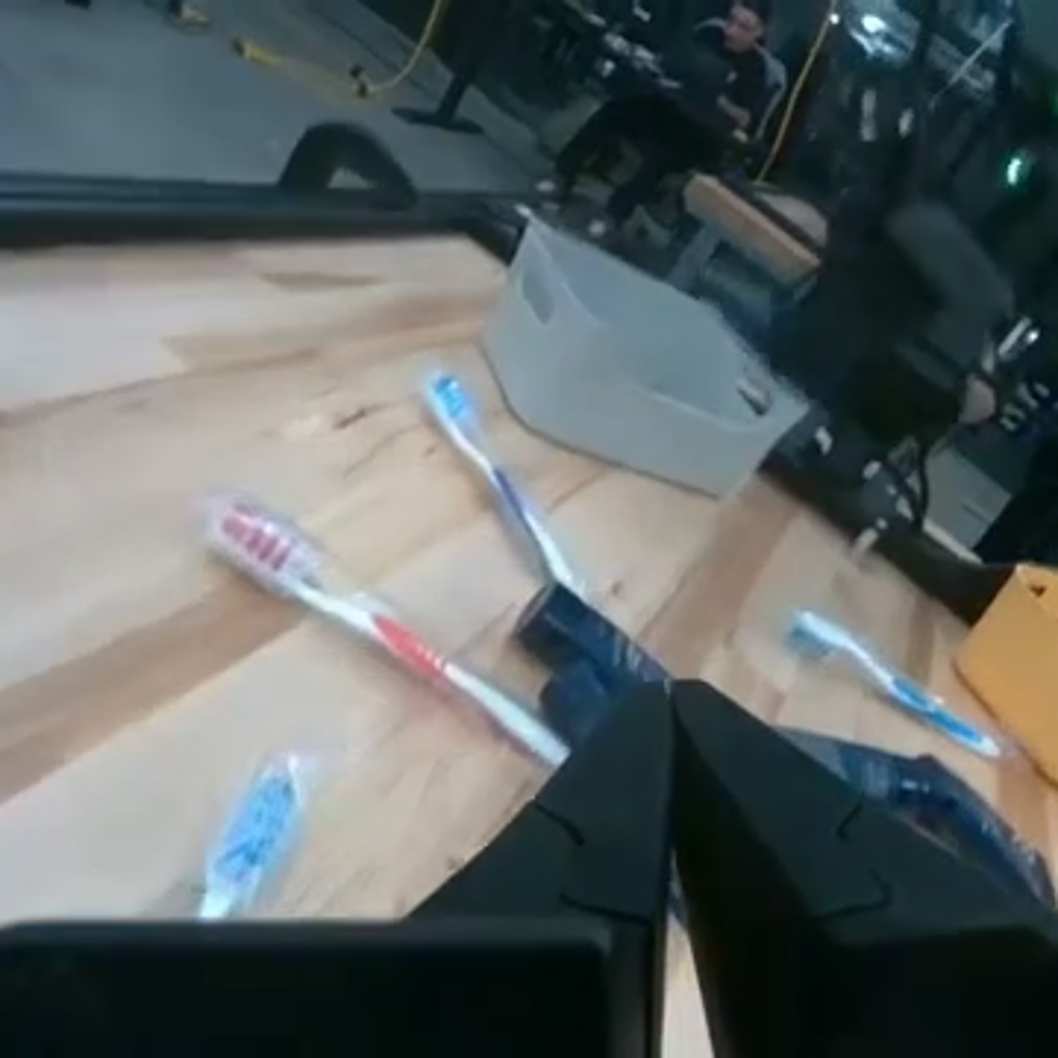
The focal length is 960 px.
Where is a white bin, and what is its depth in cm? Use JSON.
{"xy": [592, 333], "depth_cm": 54.4}
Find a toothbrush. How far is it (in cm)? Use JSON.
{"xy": [821, 636], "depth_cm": 55.2}
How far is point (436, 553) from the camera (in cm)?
42.8
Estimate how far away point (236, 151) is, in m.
3.06
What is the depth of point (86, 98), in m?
2.76
